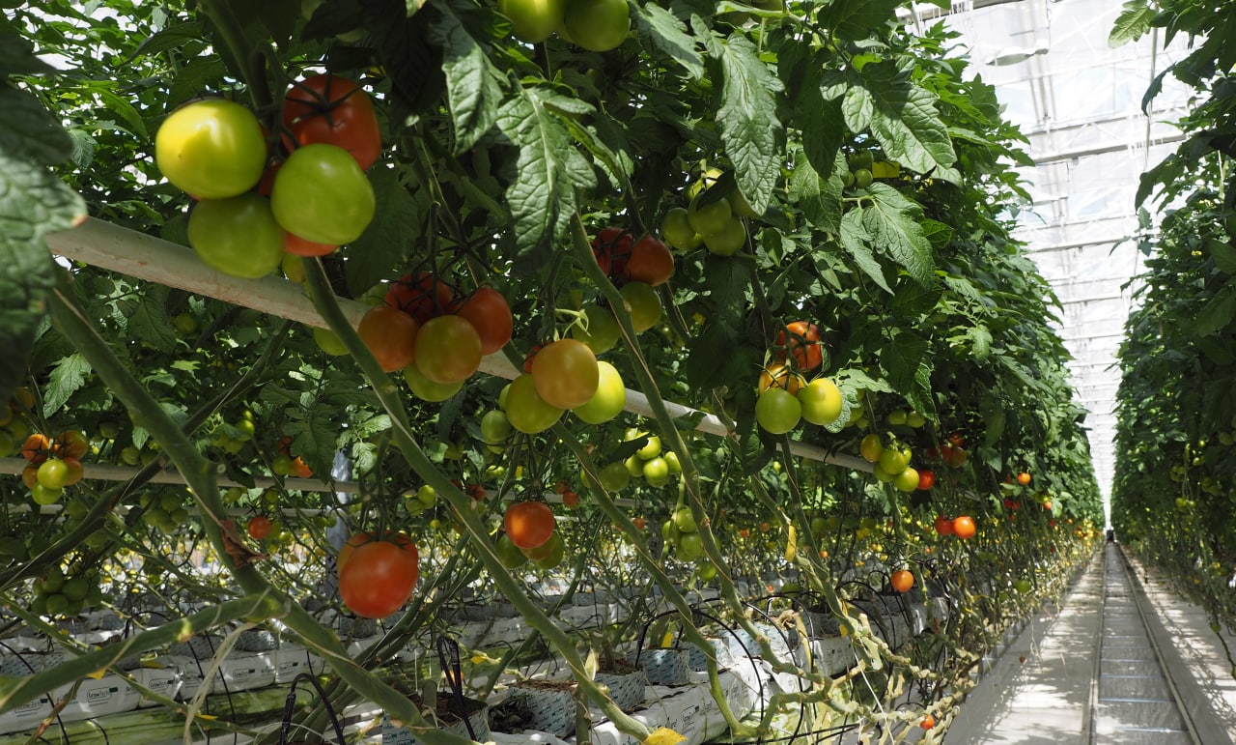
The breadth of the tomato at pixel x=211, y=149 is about seven centimetres.
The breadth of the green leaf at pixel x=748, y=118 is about five centimetres.
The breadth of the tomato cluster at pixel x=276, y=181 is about thirteen centimetres.
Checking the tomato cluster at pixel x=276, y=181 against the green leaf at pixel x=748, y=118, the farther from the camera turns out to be the green leaf.
